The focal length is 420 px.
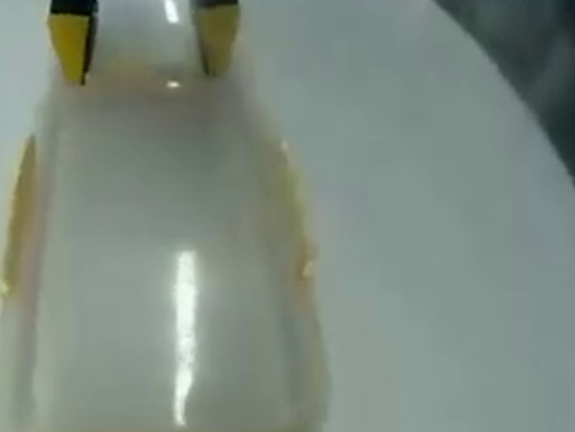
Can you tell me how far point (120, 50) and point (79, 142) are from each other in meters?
0.088

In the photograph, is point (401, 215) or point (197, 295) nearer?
point (197, 295)

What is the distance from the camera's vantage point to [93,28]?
6.99 inches

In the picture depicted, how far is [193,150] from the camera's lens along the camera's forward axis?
7.36 inches

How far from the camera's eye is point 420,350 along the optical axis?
157 mm

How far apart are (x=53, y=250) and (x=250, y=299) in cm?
7.8

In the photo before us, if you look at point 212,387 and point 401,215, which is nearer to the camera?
point 212,387

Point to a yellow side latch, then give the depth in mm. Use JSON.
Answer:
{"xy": [16, 205], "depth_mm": 151}

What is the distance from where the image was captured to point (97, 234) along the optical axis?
150 mm

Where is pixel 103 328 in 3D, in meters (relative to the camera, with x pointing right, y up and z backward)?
(-0.063, -0.039, -0.130)

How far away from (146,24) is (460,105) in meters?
0.221

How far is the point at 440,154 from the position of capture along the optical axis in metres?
0.231

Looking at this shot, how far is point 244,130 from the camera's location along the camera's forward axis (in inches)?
7.97

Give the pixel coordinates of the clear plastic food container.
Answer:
(163, 283)

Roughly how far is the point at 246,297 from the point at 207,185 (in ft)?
0.176

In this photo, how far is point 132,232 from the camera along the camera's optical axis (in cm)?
15.4

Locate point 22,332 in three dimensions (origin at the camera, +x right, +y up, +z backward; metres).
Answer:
(-0.092, -0.040, -0.120)

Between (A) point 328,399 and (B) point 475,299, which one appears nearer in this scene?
(A) point 328,399

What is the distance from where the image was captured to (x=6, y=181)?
0.158 meters
